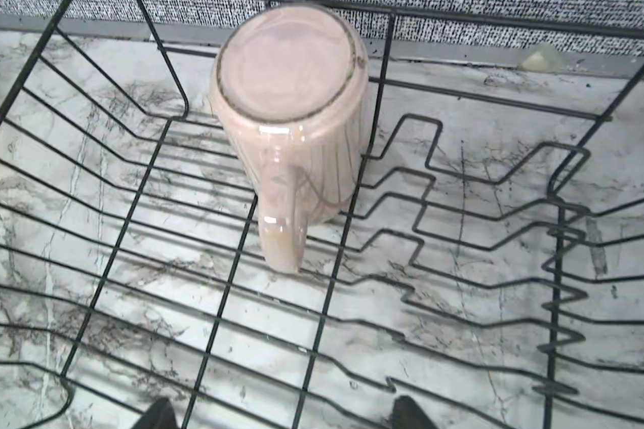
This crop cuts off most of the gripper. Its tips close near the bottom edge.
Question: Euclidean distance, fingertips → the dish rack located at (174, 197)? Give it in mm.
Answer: 268 millimeters

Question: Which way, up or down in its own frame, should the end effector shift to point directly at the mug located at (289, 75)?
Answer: up

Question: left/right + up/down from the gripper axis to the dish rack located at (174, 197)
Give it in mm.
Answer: left by 107 millimeters; down by 35 millimeters

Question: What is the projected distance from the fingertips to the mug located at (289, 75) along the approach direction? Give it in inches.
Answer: 4.9 inches

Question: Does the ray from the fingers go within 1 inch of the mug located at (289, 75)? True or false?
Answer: false

